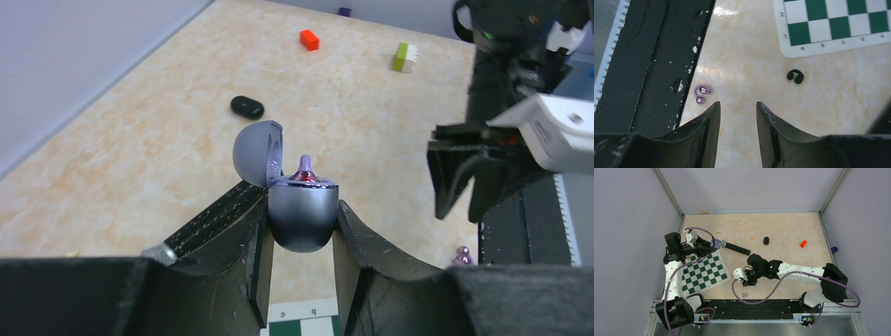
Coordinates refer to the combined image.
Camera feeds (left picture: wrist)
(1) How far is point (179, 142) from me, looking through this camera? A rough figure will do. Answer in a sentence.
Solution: It's roughly 520 mm from the lens.
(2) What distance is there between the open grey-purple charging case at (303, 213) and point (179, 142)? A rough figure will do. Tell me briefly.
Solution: About 468 mm, straight-line.
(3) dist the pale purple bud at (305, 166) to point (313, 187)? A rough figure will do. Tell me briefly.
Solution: Around 16 mm, point to point.
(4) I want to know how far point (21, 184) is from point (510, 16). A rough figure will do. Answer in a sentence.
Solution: It comes to 641 mm.
